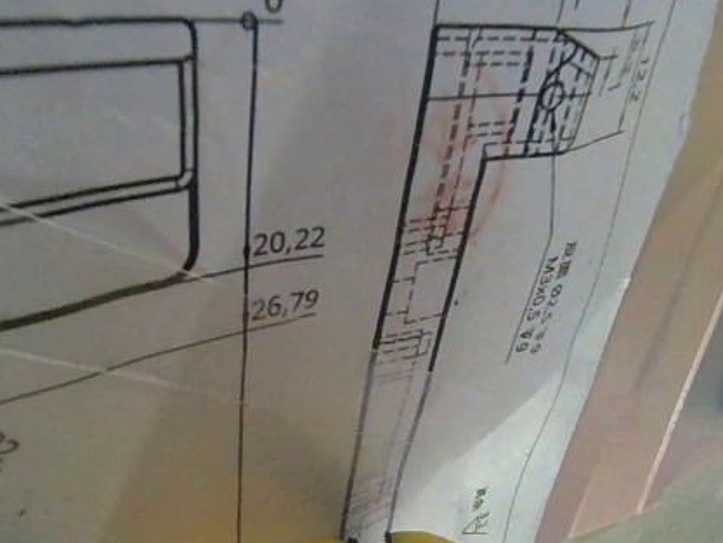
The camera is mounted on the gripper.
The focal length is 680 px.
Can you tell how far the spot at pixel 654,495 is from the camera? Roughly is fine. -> About 18 cm from the camera.
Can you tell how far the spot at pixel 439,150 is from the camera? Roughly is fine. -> About 7 cm from the camera.
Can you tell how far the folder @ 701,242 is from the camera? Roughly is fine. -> About 12 cm from the camera.
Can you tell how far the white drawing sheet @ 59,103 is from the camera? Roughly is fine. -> About 4 cm from the camera.
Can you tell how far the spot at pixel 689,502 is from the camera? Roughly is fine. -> About 21 cm from the camera.
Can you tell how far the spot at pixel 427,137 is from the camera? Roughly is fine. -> About 7 cm from the camera.
